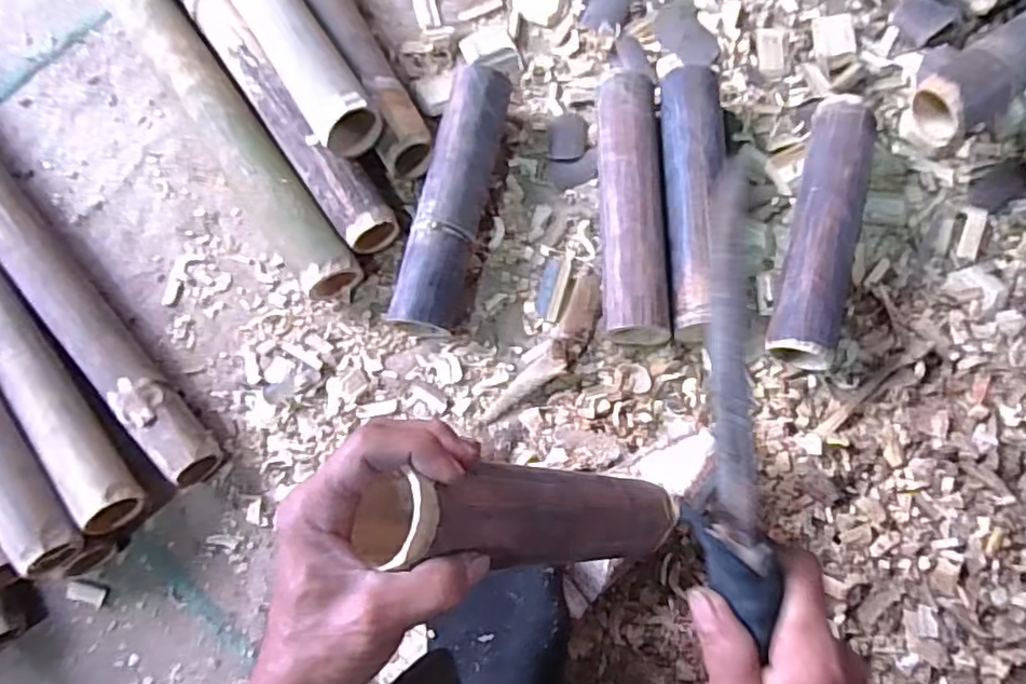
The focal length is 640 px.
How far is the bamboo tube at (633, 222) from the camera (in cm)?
62.5
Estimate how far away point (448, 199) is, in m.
0.596
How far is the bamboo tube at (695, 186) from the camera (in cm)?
61.9
